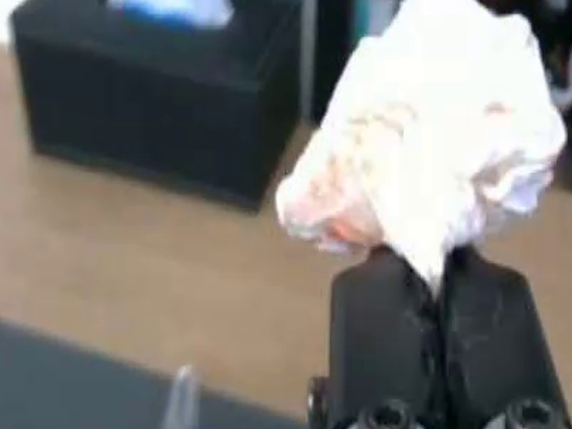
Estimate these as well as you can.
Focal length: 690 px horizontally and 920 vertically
Is the point at <57, 408> nearer the camera than the crumpled tissue at <422, 132>, or is it the reverse? Format: JSON
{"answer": "crumpled tissue at <422, 132>"}
Tell me which of the point at <443, 289> and the point at <26, 4> sits nearer to the lens. Format: JSON
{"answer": "point at <443, 289>"}
If I'm looking through this camera, how far away is the point at <197, 367> (centimeters)? Format: JSON
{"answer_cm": 43.9}
What's the depth of the point at <540, 146> in this frame (centimeters)? Format: JSON
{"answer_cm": 11.9}
Say whether the point at <122, 392> is located less than 26cm from the camera that shot this. Format: JSON
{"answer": false}
So how far away from us is the point at <38, 404> in this picture (centimeters)? Format: JSON
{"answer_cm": 41.9}
Distance of the crumpled tissue at <422, 132> relative to the point at <540, 146> (centimeters)? Format: JSON
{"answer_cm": 2.1}
Can you measure the point at <443, 289> to the point at <122, 392> (centimeters)? Format: JSON
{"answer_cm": 33.6}
